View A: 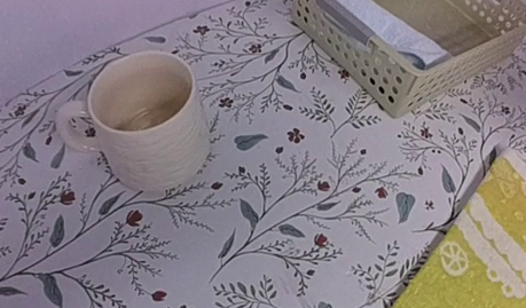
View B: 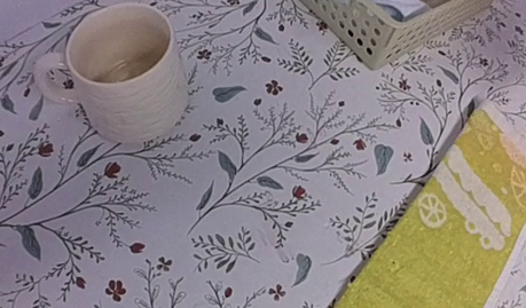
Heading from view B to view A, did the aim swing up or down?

Up.

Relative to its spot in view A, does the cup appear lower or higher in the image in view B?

Higher.

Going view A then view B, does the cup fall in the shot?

No.

